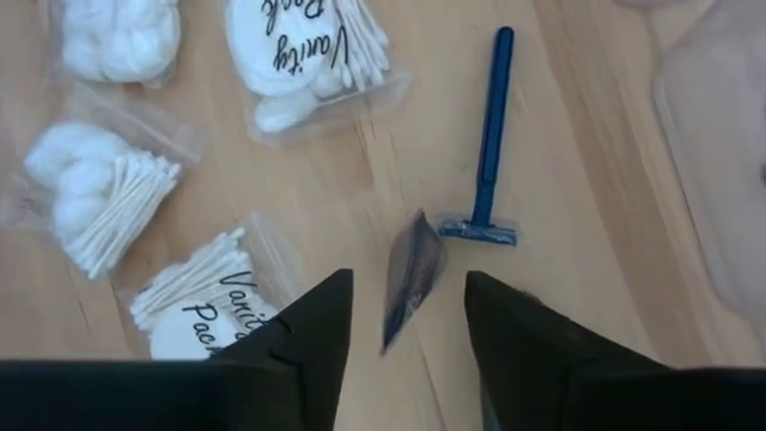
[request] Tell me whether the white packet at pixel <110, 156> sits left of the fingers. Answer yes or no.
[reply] yes
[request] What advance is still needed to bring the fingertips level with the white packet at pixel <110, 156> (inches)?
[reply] 5
